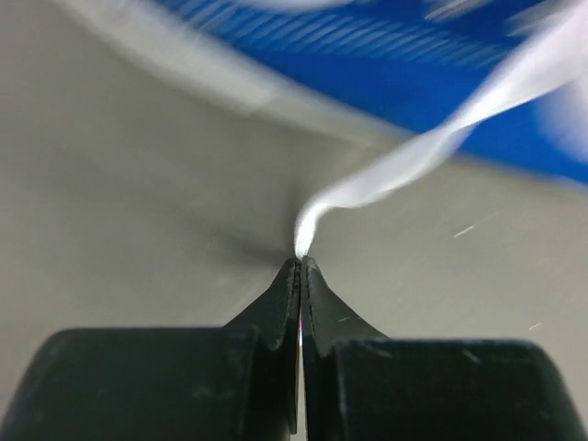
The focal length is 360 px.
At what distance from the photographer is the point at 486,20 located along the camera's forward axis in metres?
0.113

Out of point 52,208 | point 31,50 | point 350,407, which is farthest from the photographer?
point 52,208

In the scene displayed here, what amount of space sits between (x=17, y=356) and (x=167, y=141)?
12.6 centimetres

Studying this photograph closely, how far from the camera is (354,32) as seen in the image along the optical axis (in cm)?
11.3

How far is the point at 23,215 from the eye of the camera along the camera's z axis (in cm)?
13.6

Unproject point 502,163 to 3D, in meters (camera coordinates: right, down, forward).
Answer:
(0.079, -0.022, 0.138)

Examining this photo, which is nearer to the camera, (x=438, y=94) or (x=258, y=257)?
(x=438, y=94)

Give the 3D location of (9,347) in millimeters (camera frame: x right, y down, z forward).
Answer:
(-130, 57, 160)

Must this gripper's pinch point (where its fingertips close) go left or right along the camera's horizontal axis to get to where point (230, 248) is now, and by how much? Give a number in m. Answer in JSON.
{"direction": "left", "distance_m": 0.029}

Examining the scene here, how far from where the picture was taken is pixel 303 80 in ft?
0.392

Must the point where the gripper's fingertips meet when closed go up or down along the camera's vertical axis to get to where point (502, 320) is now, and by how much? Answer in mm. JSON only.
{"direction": "down", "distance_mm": 30}

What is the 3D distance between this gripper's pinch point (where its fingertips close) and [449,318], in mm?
81

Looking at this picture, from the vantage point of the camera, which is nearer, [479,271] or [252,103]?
[252,103]

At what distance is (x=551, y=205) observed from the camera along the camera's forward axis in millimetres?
152

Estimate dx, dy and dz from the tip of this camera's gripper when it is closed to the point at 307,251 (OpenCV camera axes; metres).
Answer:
(0.003, -0.007, 0.002)

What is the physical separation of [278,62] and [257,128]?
2.4 centimetres

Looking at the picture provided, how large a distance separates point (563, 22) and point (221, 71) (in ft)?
0.367

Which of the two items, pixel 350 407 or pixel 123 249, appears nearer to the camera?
pixel 350 407

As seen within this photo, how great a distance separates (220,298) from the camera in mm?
158

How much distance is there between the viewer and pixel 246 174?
0.136 m

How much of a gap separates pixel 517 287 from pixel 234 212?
13.6cm

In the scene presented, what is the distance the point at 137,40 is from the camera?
11.5cm

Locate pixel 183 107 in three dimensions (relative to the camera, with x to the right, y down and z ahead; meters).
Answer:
(-0.040, -0.039, 0.125)

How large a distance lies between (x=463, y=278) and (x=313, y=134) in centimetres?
9.6

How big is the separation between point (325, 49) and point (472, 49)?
0.048 m

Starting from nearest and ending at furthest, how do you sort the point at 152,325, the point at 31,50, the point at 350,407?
1. the point at 350,407
2. the point at 31,50
3. the point at 152,325

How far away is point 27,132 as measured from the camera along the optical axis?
0.406 feet
